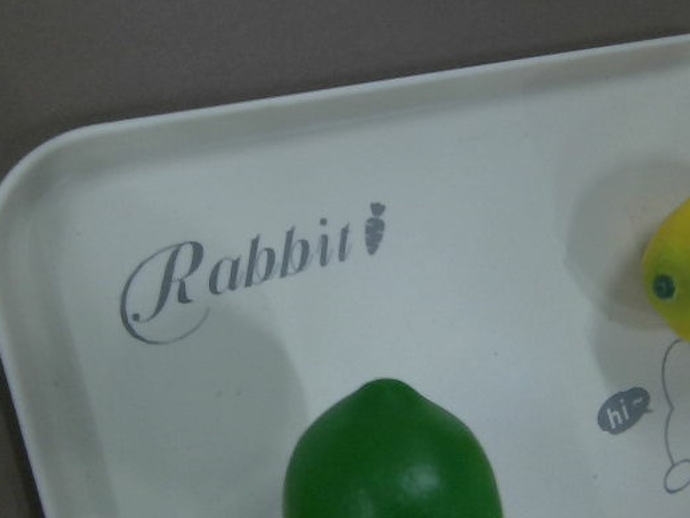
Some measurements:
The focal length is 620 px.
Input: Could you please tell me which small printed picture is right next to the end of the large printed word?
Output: A small grey carrot.
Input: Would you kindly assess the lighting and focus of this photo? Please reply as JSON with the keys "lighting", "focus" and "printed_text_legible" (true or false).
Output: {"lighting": "dim, with soft shadows", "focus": "slightly soft", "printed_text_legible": true}
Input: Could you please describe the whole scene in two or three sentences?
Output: A white tray with rounded corners and a raised rim sits on a dark grey-brown surface. A green, lemon-shaped object is at the bottom of the view, and part of a yellow one is at the right edge. The tray is printed in grey with the word "Rabbit", a small carrot, a "hi~" speech bubble and part of a line drawing.
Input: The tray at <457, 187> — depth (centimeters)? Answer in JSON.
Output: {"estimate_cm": 21.7}
